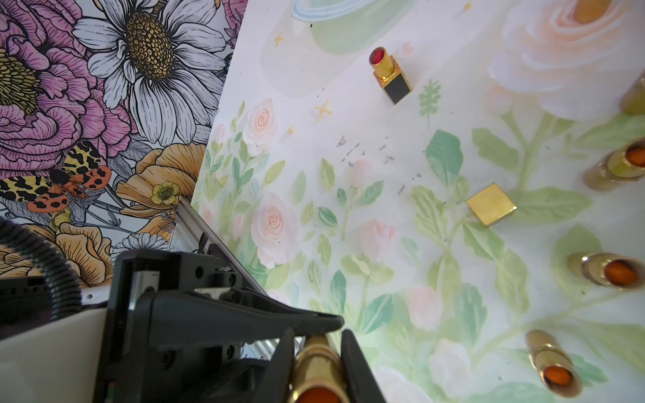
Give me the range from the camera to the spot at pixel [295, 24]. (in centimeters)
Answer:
~37.2 cm
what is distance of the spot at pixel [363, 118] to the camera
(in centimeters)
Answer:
~28.0 cm
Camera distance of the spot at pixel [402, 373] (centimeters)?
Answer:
~22.6 cm
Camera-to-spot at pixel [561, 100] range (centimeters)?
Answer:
~17.5 cm
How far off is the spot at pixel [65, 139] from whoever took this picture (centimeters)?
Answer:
~41.1 cm
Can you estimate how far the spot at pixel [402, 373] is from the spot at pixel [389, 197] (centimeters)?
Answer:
~16.8 cm
